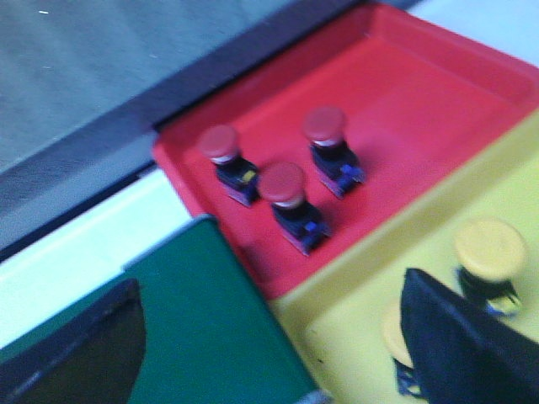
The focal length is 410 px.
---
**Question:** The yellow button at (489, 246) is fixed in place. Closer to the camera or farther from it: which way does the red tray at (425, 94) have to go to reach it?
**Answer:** closer

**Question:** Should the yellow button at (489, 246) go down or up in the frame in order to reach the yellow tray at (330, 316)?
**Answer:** down

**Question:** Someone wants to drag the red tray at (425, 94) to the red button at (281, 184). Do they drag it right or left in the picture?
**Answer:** left

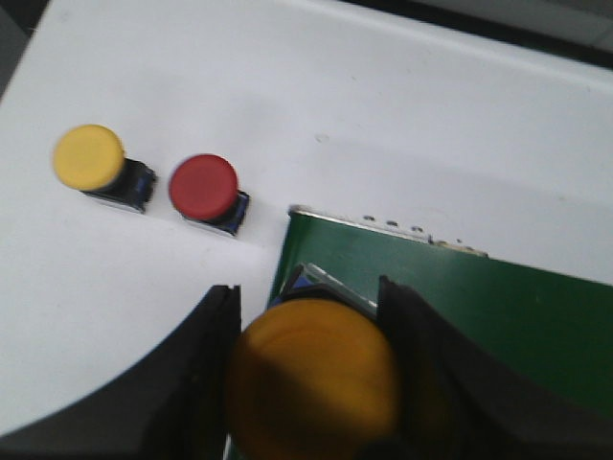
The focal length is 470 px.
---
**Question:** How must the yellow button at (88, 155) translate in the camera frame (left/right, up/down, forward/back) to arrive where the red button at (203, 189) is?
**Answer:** right by 0.063 m, down by 0.018 m and back by 0.001 m

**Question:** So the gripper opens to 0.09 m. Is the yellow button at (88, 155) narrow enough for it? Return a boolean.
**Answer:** true

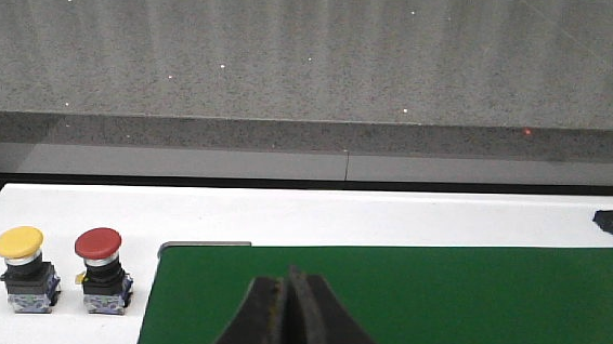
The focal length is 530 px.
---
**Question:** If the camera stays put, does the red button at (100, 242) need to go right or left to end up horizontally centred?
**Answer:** right

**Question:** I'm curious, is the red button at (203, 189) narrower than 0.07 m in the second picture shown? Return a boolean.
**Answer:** true

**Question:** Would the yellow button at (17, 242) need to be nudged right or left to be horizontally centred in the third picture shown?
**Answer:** right

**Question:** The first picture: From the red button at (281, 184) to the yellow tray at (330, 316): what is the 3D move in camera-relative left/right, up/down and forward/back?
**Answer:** right by 0.037 m, down by 0.100 m and forward by 0.007 m

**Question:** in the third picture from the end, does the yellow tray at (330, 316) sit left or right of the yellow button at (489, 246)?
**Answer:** left

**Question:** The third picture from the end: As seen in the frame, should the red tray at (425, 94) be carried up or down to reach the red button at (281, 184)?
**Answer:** down

